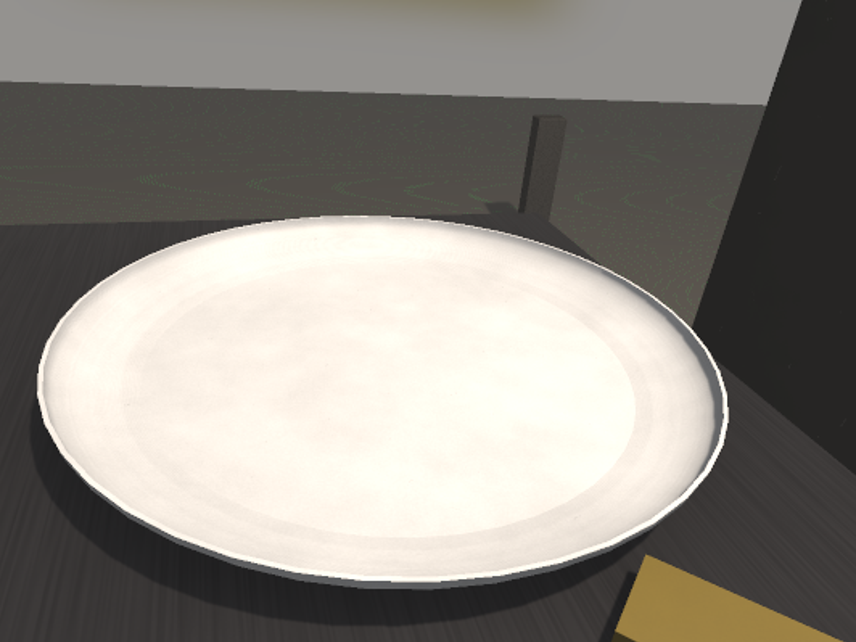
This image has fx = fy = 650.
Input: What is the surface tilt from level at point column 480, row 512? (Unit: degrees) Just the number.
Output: 0
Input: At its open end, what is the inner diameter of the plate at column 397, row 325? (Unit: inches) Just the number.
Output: 10.5
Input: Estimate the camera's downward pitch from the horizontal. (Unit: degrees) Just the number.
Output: 28
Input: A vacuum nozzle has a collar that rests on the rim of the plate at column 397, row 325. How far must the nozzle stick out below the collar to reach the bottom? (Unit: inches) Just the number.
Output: 0.7
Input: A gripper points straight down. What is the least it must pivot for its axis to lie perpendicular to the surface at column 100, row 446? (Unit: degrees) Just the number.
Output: 23
